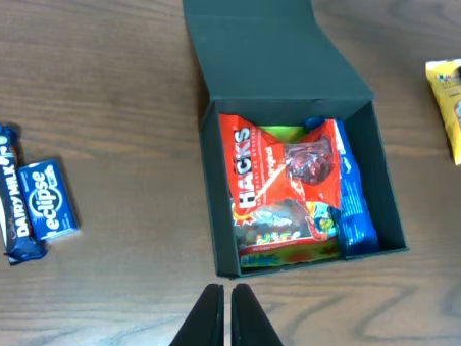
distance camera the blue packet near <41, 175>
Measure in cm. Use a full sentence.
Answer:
Looking through the camera, the blue packet near <41, 175> is about 33.8 centimeters away.
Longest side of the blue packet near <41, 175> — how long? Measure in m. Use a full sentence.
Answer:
Measured end to end, the blue packet near <41, 175> is approximately 0.080 meters.
